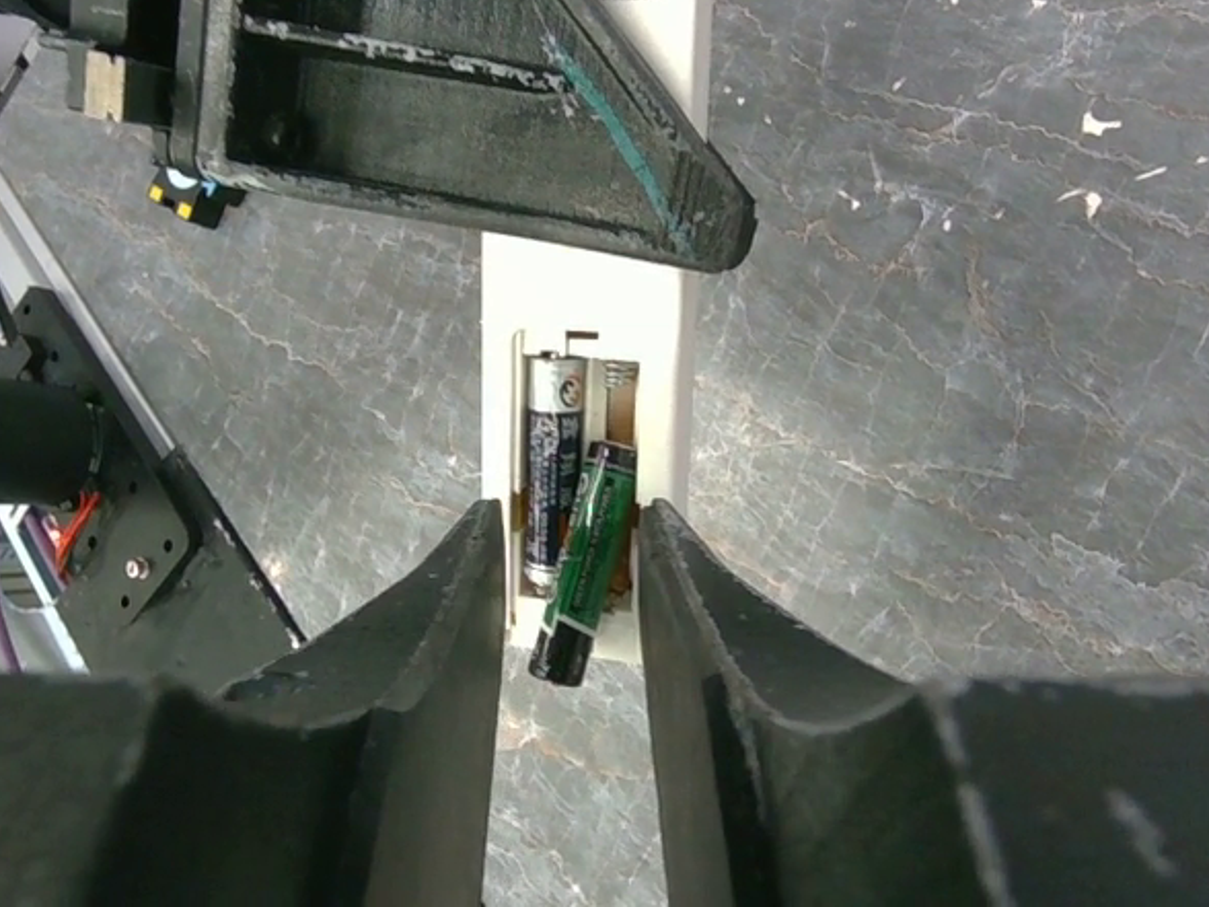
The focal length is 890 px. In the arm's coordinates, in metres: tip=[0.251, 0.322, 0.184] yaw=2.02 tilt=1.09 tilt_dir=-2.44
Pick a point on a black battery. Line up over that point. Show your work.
Black battery: pixel (547, 465)
Spot straight below the gripper: (581, 516)
Offset right in the image ≈ -0.006 m
Offset up in the image ≈ 0.008 m
Image right, in the arm's axes = (cos(yaw), sin(yaw)) = (cos(2.02), sin(2.02)) = (-0.434, 0.901)
Image up, in the arm's axes = (-sin(yaw), cos(yaw)) = (-0.901, -0.434)
Move = offset right × image right + offset up × image up = -0.006 × (-0.434, 0.901) + 0.008 × (-0.901, -0.434) = (-0.005, -0.009) m
Target = tip + move = (0.251, 0.322) + (-0.005, -0.009) = (0.246, 0.313) m
Distance to move = √((-0.005)² + (-0.009)²) = 0.010 m
Lined up before the move (within 0.02 m)? 0.010 < 0.02, so yes
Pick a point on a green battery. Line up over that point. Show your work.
Green battery: pixel (587, 560)
Spot straight below the gripper: (581, 516)
Offset right in the image ≈ 0.001 m
Offset up in the image ≈ -0.008 m
Image right, in the arm's axes = (cos(yaw), sin(yaw)) = (cos(2.02), sin(2.02)) = (-0.434, 0.901)
Image up, in the arm's axes = (-sin(yaw), cos(yaw)) = (-0.901, -0.434)
Move = offset right × image right + offset up × image up = 0.001 × (-0.434, 0.901) + (-0.008) × (-0.901, -0.434) = (0.007, 0.004) m
Target = tip + move = (0.251, 0.322) + (0.007, 0.004) = (0.258, 0.326) m
Distance to move = √(0.007² + 0.004²) = 0.008 m
Lined up before the move (within 0.02 m)? 0.008 < 0.02, so yes
